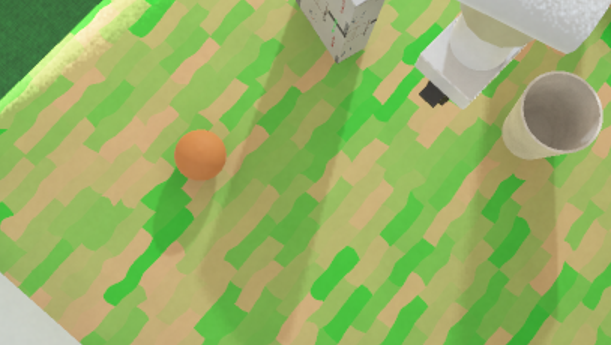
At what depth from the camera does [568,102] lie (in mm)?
874

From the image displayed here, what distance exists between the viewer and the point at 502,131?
92.6 cm

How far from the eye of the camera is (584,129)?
2.788 feet

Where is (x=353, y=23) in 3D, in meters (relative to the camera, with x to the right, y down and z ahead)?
(0.050, -0.154, 0.800)

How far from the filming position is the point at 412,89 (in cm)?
92.9

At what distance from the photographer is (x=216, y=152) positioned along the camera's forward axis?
0.853 metres

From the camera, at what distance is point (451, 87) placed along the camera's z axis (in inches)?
26.15

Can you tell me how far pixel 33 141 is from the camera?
89.3 centimetres

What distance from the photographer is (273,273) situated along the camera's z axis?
34.79 inches

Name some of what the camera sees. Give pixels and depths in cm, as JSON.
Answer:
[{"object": "ball", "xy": [200, 155], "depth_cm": 84.4}, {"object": "cup", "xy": [553, 117], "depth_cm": 91.5}]
